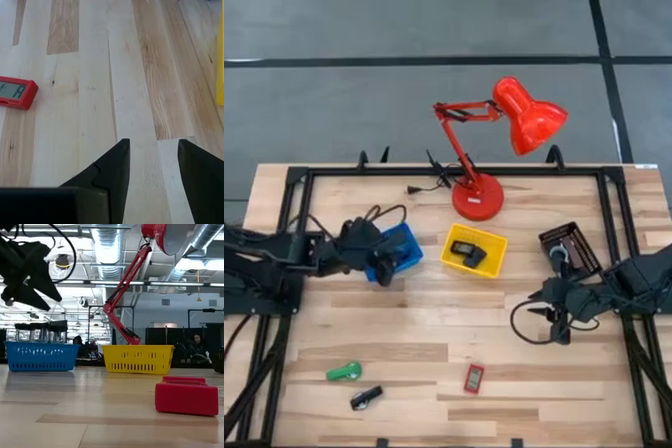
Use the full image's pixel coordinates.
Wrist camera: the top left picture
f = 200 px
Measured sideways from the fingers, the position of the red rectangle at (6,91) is 17 cm left.
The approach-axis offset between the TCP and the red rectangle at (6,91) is 15 cm.
